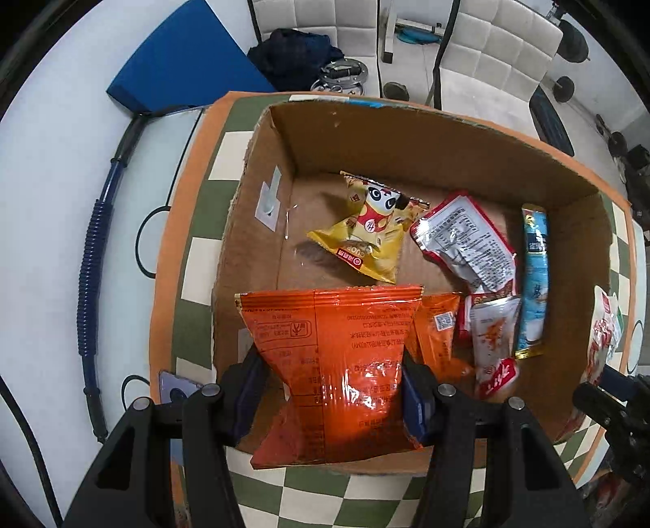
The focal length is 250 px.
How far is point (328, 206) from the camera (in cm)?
23.7
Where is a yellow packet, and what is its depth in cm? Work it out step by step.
Position in the image: (366, 239)
Edge pixels: (348, 264), (384, 185)
Size in the image = √((384 - 348)² + (264 - 185)²) = 87 px
Real size ≈ 7.1 cm
Depth = focal length · real size / size in the image = 250 · 7.1 / 87 = 20.4 cm
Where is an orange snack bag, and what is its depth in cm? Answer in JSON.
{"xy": [335, 345], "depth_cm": 9.2}
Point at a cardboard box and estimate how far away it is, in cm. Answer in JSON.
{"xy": [427, 154], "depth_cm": 17.9}
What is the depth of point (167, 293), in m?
0.253
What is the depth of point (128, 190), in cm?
27.7
